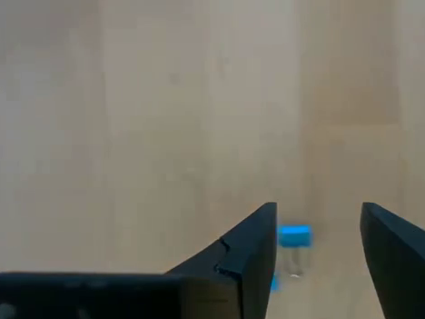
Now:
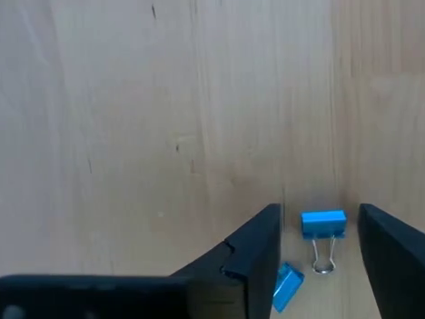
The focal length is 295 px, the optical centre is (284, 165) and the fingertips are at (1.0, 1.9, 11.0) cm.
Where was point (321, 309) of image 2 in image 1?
[296, 309]
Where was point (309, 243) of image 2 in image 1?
[284, 251]
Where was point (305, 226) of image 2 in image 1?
[281, 236]
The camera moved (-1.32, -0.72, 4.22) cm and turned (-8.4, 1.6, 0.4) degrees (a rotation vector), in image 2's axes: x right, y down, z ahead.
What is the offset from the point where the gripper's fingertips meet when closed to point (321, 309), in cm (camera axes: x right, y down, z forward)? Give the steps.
Match in image 1: (296, 309)
Lens distortion: small
Corrected for the turn = (296, 309) rotated by (8.4, -1.6, -0.4) degrees = (288, 259)
Disparity in y = 259 - 309 = -50 px
Pixels from centre = 259 - 165 = 94 px
Depth = (focal length * move down - pixels from centre * move ahead) / disparity = (295 * (-0.72) - 94 * 4.22) / (-50) = (-212.4 - 396.68) / (-50) = -609.08 / (-50) = 12.2 cm
Right of the camera = (x - centre x) * depth / focal length = (321 - 284) * 12.2 / 295 = 1.5 cm
Down from the camera = (y - centre y) * depth / focal length = (309 - 165) * 12.2 / 295 = 6.0 cm
Offset = (right, down, depth) - fingertips = (1.5, 6.0, 12.2) - (1.0, 1.9, 11.0) = (0.5, 4.1, 1.2) cm
Between the fingers? no
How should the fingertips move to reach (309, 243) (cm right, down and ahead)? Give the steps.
Match in image 1: (284, 251)
Lens distortion: small
Corrected for the turn = (284, 251) rotated by (8.4, -1.6, -0.4) degrees = (276, 206)
Disparity in y = 206 - 243 = -37 px
Pixels from centre = 206 - 165 = 41 px
Depth = (focal length * move down - pixels from centre * move ahead) / disparity = (295 * (-0.72) - 41 * 4.22) / (-37) = (-212.4 - 173.02) / (-37) = -385.42 / (-37) = 10.4 cm
Right of the camera = (x - centre x) * depth / focal length = (309 - 284) * 10.4 / 295 = 0.9 cm
Down from the camera = (y - centre y) * depth / focal length = (243 - 165) * 10.4 / 295 = 2.7 cm
Offset = (right, down, depth) - fingertips = (0.9, 2.7, 10.4) - (1.0, 1.9, 11.0) = (-0.1, 0.8, -0.6) cm
Between the fingers? yes
